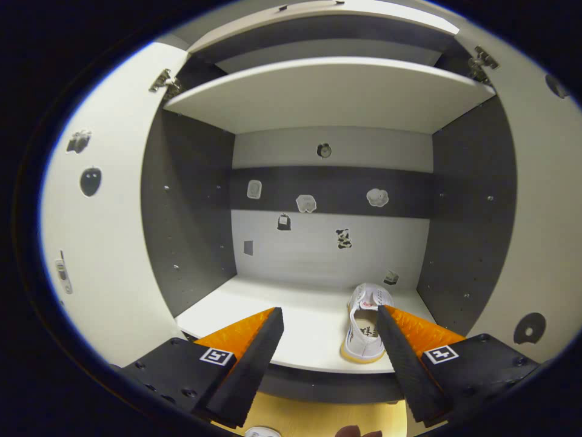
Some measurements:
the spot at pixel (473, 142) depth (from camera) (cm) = 16.9
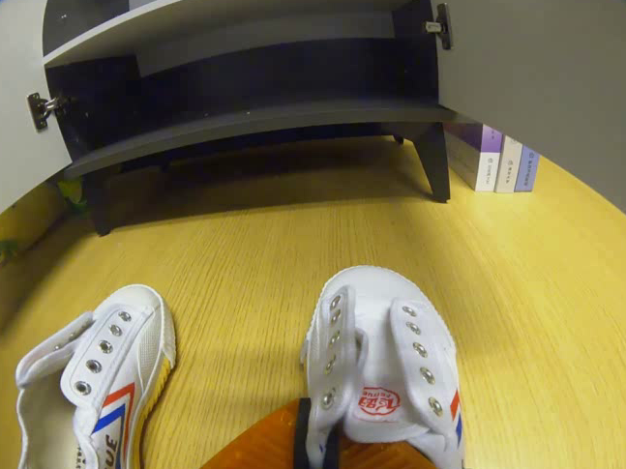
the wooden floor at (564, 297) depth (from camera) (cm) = 20.5
